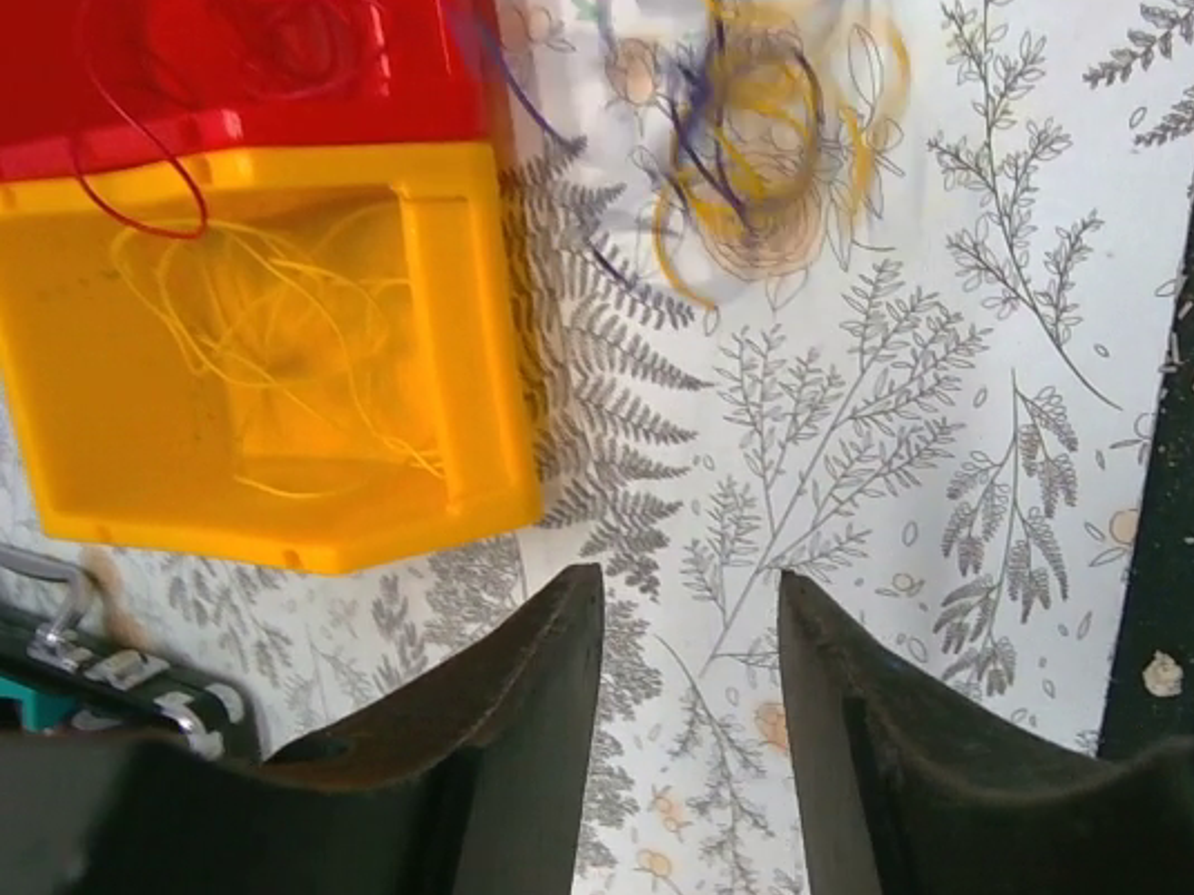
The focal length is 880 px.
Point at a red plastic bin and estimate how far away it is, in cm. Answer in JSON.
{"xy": [226, 41], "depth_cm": 30.9}
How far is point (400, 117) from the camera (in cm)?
24.3
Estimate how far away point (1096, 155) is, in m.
0.219
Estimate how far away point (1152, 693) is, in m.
0.265
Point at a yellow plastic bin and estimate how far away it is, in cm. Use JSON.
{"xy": [284, 387], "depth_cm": 35.0}
